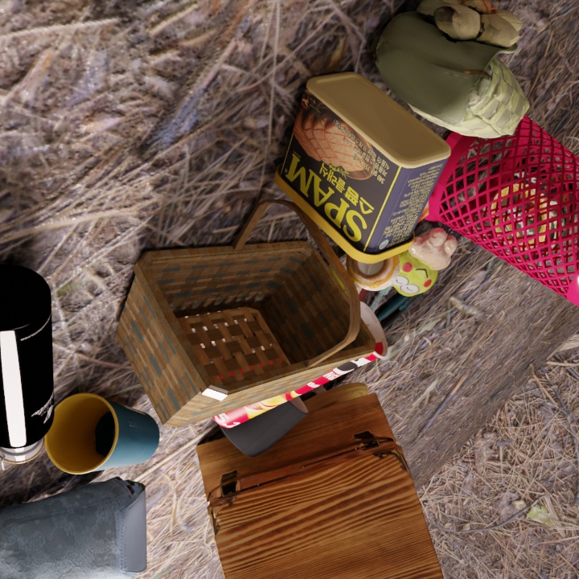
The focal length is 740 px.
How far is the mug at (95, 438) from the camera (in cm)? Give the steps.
Opposite edges: (44, 436), (159, 436)
Physical span across the view ≈ 12.0 cm
Apparent span = 159 - 44 = 115 px
Distance from the camera = focal length × physical span / apparent span = 740 × 12.0 / 115 = 77.2 cm
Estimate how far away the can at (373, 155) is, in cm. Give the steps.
Opposite edges: (296, 118), (421, 217)
Physical span across the view ≈ 13.8 cm
Apparent span = √((421 - 296)² + (217 - 118)²) = 159 px
Distance from the camera = focal length × physical span / apparent span = 740 × 13.8 / 159 = 64.2 cm
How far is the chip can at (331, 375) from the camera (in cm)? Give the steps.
Opposite edges: (224, 429), (374, 312)
Physical span across the view ≈ 22.3 cm
Apparent span = √((374 - 224)² + (429 - 312)²) = 190 px
Distance from the camera = focal length × physical span / apparent span = 740 × 22.3 / 190 = 86.9 cm
